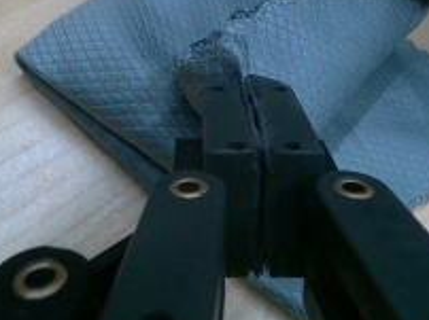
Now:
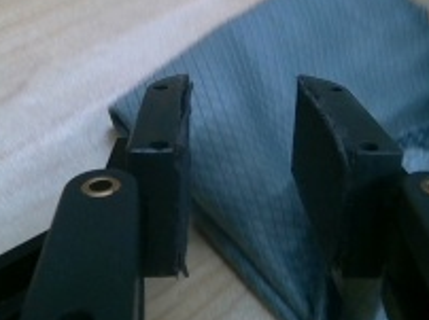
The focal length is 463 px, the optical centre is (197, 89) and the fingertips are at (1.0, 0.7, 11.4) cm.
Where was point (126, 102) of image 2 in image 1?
[33, 49]
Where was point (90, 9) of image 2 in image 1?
out of view
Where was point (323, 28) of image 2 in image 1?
out of view
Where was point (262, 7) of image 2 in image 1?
out of view
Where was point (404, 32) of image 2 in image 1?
out of view
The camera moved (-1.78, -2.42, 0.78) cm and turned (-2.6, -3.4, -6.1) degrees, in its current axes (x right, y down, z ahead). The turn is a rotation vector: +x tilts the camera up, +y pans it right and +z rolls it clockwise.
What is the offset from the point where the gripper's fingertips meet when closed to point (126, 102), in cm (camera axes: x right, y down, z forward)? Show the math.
Match in image 1: (33, 49)
Lens distortion: small
Corrected for the turn = (33, 49) rotated by (2.6, 3.4, 6.1) degrees = (69, 13)
Disparity in y = 13 - 102 = -89 px
Pixels from centre = 13 - 89 = -76 px
Depth = (focal length * move down - pixels from centre * move ahead) / disparity = (463 * (-2.42) - (-76) * 0.78) / (-89) = (-1120.46 - (-59.28)) / (-89) = -1061.18 / (-89) = 11.9 cm
Right of the camera = (x - centre x) * depth / focal length = (126 - 197) * 11.9 / 463 = -1.8 cm
Down from the camera = (y - centre y) * depth / focal length = (102 - 89) * 11.9 / 463 = 0.3 cm
Offset = (right, down, depth) - fingertips = (-1.8, 0.3, 11.9) - (1.0, 0.7, 11.4) = (-2.8, -0.4, 0.5) cm
Would closing now pinch that exact spot? maybe
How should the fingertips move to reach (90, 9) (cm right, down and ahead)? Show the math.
Match in image 1: out of view, so can't triangulate
Depth ~ 15.2 cm
Right of the camera = (x - centre x) * depth / focal length = (90 - 197) * 15.2 / 463 = -3.5 cm
Down from the camera = (y - centre y) * depth / focal length = (9 - 89) * 15.2 / 463 = -2.6 cm
Offset = (right, down, depth) - fingertips = (-3.5, -2.6, 15.2) - (1.0, 0.7, 11.4) = (-4.5, -3.3, 3.8) cm
Would closing now pinch that exact spot? no
